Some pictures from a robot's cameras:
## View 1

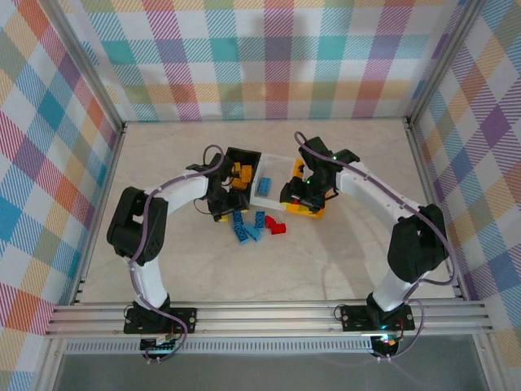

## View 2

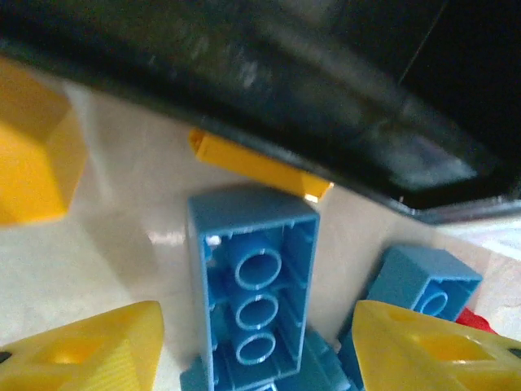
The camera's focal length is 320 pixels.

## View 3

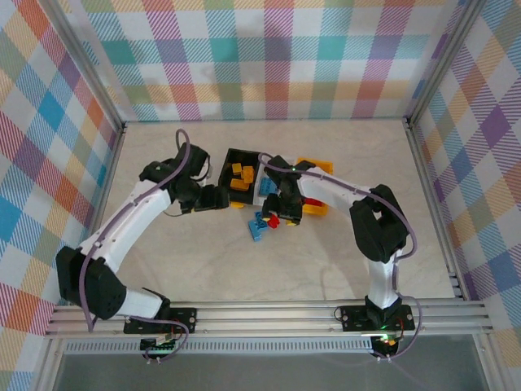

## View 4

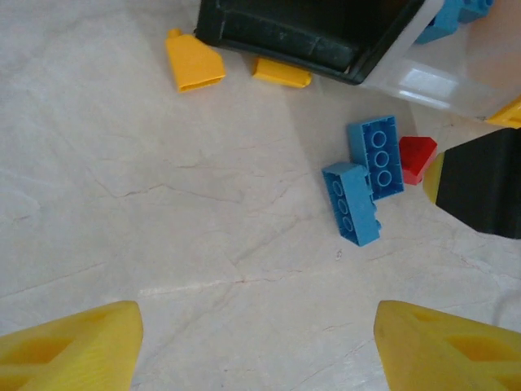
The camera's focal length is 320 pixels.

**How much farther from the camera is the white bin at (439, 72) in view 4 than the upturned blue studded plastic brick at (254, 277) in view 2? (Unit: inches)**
5.5 in.

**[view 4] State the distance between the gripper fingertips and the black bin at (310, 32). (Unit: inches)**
About 7.0 in.

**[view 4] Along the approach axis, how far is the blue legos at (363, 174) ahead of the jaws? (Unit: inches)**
About 6.2 in.

